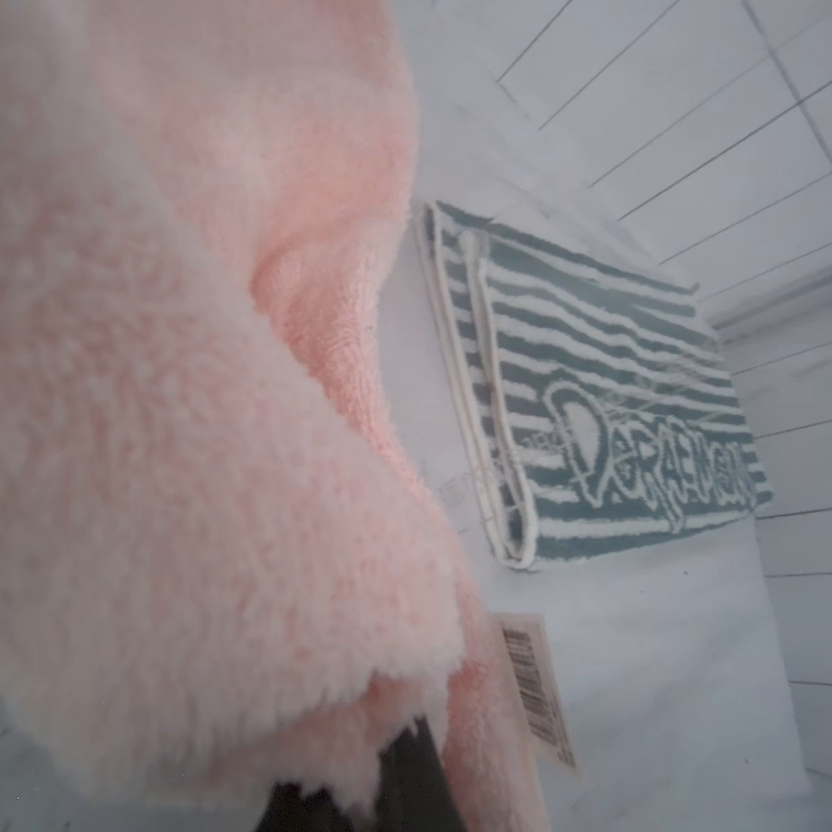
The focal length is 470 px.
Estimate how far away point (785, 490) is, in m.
0.447
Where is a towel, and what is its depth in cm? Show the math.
Position in the image: (608, 437)
Endpoints: (569, 251), (633, 547)
Apparent size = √((633 - 569)² + (547 - 251)²) = 303 px
Actual size ≈ 18.6 cm
Depth = focal length · actual size / apparent size = 470 · 18.6 / 303 = 28.9 cm
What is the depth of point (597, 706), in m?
0.211
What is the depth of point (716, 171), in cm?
40.9
